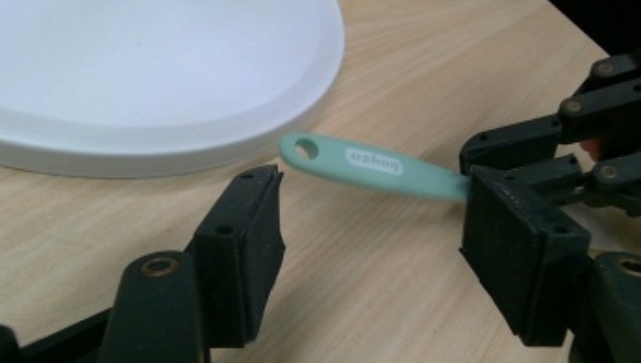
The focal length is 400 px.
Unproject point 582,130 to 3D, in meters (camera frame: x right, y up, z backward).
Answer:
(0.108, 0.021, -0.158)

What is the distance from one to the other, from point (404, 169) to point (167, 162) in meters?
0.080

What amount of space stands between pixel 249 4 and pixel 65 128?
4.13 inches

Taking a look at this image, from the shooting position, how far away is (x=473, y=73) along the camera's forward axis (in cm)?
26.4

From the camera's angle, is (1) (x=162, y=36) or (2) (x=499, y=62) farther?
(2) (x=499, y=62)

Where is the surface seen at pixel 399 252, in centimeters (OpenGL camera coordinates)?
(3.2, -2.9, -15.9)

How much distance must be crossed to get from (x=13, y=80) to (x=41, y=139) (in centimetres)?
2.4

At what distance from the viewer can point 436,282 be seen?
158mm

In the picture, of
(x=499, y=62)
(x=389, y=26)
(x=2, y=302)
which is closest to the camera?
(x=2, y=302)

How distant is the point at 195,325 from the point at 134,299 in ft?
0.042

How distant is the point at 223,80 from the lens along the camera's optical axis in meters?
0.161

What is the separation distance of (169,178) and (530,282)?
0.377 feet

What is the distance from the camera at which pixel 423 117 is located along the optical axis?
215 mm

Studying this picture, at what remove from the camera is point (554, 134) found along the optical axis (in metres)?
0.149

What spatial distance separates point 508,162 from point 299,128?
87 mm

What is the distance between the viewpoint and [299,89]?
6.81 inches

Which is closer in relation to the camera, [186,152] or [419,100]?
[186,152]

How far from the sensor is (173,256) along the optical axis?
74 millimetres

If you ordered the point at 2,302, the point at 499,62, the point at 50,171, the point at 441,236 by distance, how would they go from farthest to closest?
the point at 499,62 → the point at 441,236 → the point at 50,171 → the point at 2,302

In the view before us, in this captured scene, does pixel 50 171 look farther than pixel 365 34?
No

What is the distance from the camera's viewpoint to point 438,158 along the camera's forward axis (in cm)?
20.1

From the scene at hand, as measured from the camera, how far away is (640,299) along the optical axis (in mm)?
58

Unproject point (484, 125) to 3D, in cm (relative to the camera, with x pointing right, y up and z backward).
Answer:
(9.8, 3.4, -23.5)
